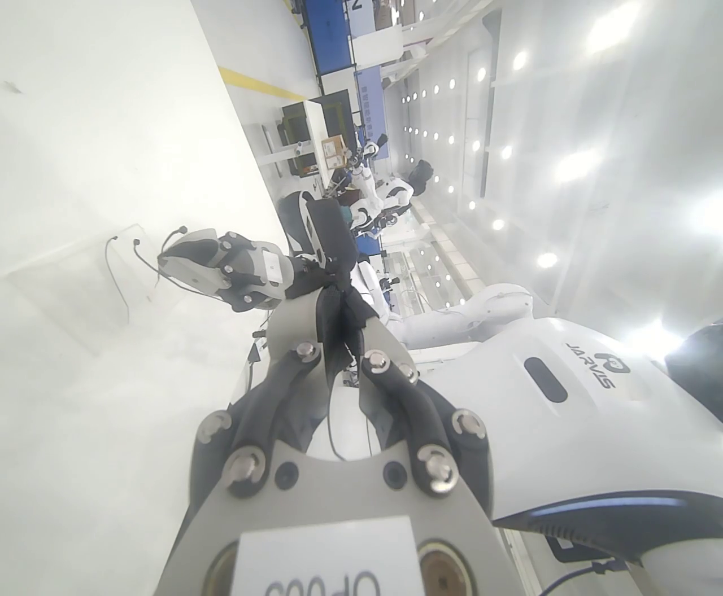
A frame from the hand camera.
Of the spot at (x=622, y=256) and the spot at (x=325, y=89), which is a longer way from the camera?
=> spot at (x=325, y=89)
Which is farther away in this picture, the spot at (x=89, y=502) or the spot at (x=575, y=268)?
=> spot at (x=575, y=268)
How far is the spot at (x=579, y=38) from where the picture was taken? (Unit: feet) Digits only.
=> 10.7
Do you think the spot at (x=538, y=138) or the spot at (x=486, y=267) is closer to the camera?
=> spot at (x=538, y=138)
